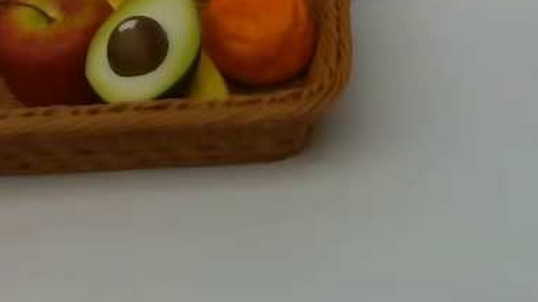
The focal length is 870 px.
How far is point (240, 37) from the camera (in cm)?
55.5
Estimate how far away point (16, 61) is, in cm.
53.0
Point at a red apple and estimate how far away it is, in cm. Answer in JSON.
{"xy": [44, 30], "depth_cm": 53.0}
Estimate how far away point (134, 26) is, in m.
0.512
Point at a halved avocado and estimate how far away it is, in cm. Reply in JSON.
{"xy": [147, 49], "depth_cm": 51.0}
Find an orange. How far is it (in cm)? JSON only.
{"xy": [257, 24], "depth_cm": 55.4}
